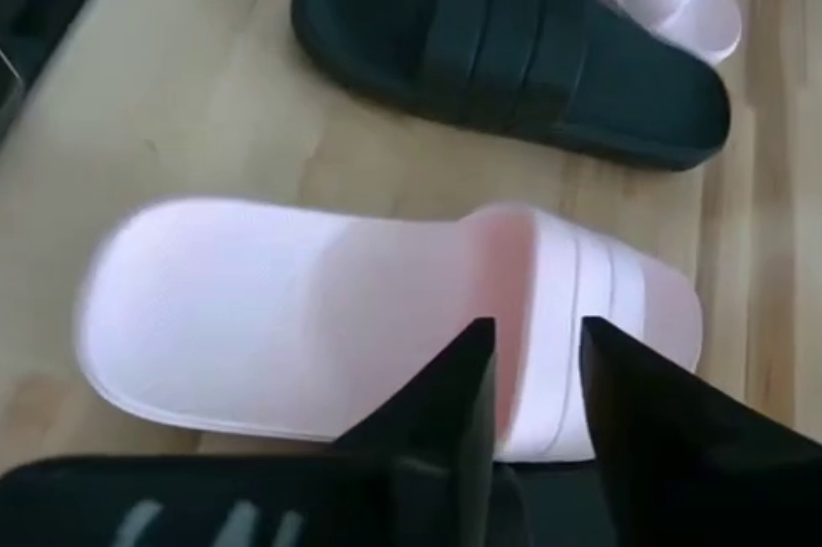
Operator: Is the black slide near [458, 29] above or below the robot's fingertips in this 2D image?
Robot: above
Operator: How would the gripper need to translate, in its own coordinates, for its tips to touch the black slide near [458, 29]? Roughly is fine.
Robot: 0.03 m to the left, then 0.06 m up, then 0.15 m forward
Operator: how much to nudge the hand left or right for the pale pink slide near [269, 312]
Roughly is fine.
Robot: 0.09 m to the left
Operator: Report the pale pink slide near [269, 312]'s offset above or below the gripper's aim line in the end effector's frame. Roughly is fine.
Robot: 0.03 m down
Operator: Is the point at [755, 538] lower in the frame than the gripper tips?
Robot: yes
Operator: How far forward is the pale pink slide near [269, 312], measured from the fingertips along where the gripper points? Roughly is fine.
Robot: around 0.07 m
